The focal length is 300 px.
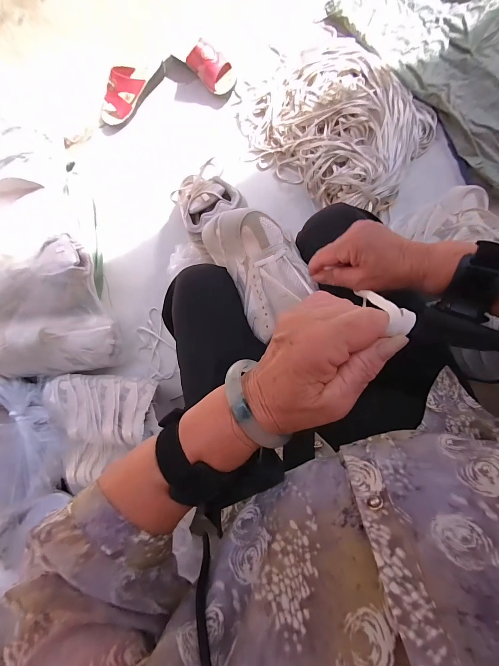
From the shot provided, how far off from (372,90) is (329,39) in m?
0.200

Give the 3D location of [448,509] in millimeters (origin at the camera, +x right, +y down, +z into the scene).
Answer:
(122, 108, 185)

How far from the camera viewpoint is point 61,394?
0.757 m

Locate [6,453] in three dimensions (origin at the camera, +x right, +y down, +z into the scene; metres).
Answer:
(-0.573, 0.283, 0.709)

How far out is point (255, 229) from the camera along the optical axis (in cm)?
38.9

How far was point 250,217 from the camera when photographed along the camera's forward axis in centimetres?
38.6

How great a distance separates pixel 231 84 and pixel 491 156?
0.684 m

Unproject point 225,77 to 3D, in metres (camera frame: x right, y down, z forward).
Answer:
(-0.065, -0.686, 0.806)

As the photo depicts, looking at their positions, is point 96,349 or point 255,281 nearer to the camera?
point 255,281

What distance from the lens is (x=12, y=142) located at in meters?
0.759

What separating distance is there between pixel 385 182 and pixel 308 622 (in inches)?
31.16

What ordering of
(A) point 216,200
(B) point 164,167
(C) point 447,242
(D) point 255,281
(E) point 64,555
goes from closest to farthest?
(E) point 64,555 → (C) point 447,242 → (D) point 255,281 → (A) point 216,200 → (B) point 164,167

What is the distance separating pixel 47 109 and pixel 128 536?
110.9 centimetres

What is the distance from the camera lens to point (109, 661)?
0.164 m

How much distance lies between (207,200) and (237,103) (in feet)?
1.483

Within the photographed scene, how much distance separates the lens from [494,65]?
75.3 centimetres

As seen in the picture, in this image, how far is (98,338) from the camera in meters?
0.764

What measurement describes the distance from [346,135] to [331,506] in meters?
0.810

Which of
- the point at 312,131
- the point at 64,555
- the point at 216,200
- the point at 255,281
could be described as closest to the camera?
the point at 64,555

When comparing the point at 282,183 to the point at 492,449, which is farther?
the point at 282,183

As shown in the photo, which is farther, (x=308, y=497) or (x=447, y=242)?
(x=447, y=242)

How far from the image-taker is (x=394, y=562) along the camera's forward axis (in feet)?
0.544

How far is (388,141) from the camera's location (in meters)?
0.710
